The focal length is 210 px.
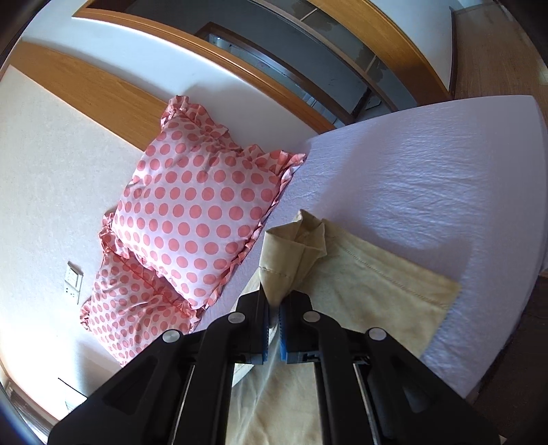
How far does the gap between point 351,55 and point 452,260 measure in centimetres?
141.9

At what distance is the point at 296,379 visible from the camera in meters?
0.142

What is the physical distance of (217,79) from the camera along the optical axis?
53.4cm

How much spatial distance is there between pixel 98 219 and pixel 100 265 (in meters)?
0.163

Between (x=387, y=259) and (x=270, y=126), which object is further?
(x=270, y=126)

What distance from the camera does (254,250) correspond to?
15.70 inches

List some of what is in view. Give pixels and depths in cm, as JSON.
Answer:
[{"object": "sheet", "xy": [428, 178], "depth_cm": 14.0}, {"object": "pant leg", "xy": [288, 260], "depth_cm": 9.4}]

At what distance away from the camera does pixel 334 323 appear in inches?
2.86

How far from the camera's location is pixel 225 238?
419 millimetres

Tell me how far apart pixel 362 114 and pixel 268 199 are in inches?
86.95

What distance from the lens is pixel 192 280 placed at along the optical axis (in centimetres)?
43.4

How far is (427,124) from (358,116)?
7.601 feet

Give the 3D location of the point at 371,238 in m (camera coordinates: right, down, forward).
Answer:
(0.085, 0.014, 0.170)

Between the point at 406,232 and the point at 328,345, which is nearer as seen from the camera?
the point at 328,345

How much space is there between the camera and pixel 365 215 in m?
0.193

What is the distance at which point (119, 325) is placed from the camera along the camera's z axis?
0.490 metres

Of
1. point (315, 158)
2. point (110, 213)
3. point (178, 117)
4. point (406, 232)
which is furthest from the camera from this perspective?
point (110, 213)

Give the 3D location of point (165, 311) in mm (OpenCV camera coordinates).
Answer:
(-324, 265, 531)
